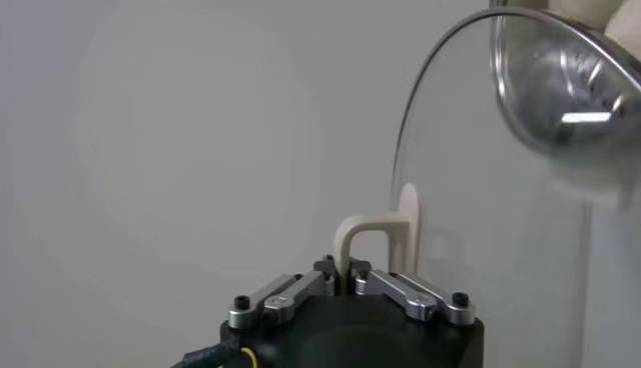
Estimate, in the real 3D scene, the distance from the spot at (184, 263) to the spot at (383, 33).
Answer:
About 56.9cm, straight-line.
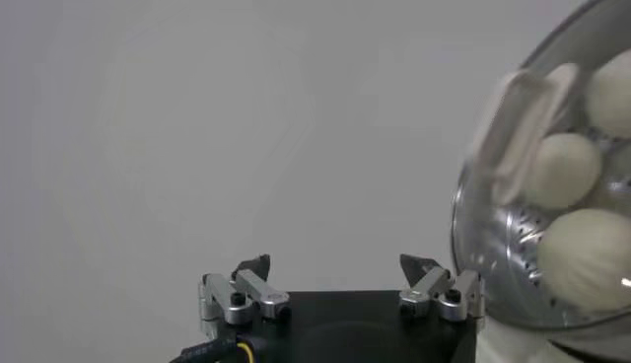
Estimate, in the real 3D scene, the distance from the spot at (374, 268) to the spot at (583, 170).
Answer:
About 38.1cm, straight-line.
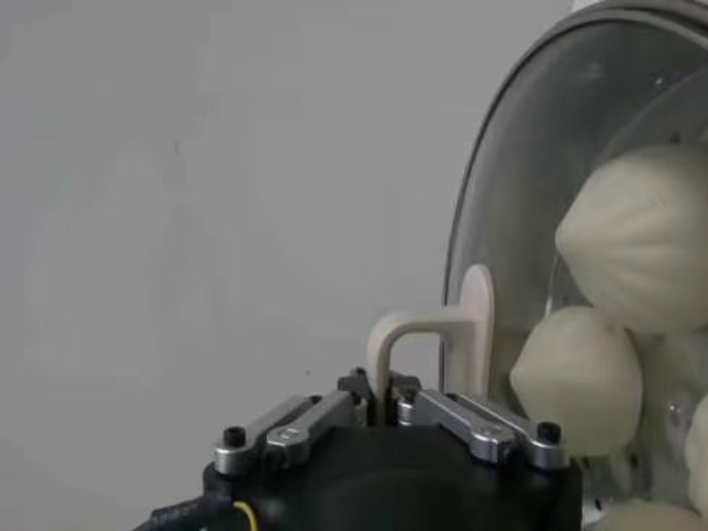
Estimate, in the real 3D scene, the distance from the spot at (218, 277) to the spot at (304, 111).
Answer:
About 18.7cm, straight-line.
